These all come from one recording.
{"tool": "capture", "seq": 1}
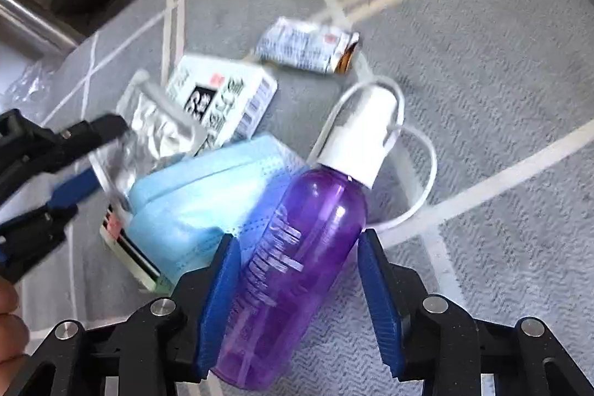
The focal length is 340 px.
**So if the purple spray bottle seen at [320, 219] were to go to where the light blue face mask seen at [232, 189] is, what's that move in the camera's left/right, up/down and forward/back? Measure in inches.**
Left 1.3in, then up 0.3in, then forward 0.7in

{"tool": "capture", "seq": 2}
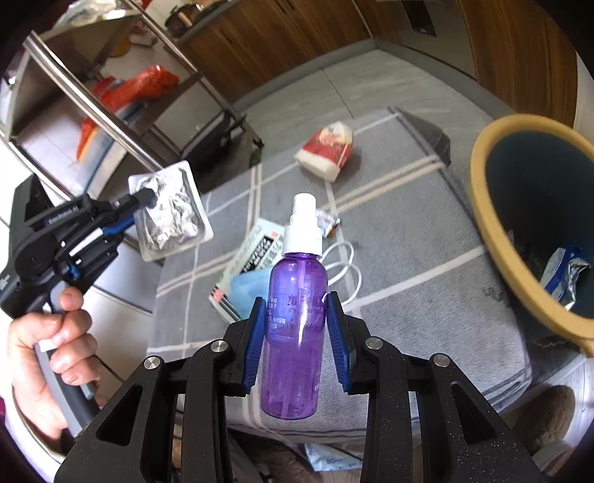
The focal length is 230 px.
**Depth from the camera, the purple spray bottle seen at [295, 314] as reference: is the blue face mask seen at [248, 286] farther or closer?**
Farther

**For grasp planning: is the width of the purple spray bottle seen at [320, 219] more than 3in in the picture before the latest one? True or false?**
False

